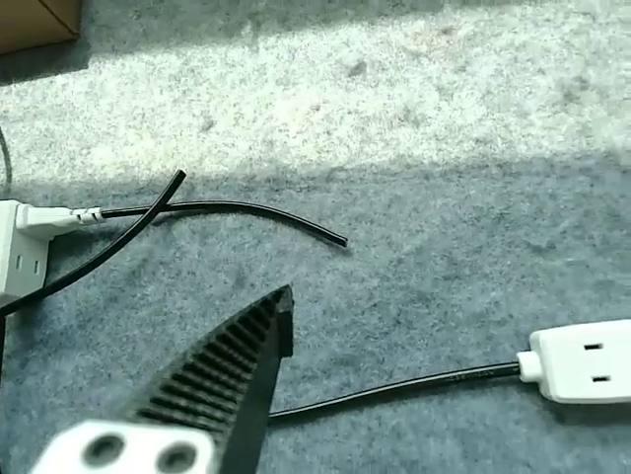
Operator: Depth check: which is nearer the camera, pixel [221, 131] or pixel [509, 353]?
Robot: pixel [509, 353]
Operator: Distance of pixel [124, 362] from the lens, in cm? Round it.
Robot: 22
Operator: the depth at pixel [21, 300], in cm? Round it.
Robot: 21
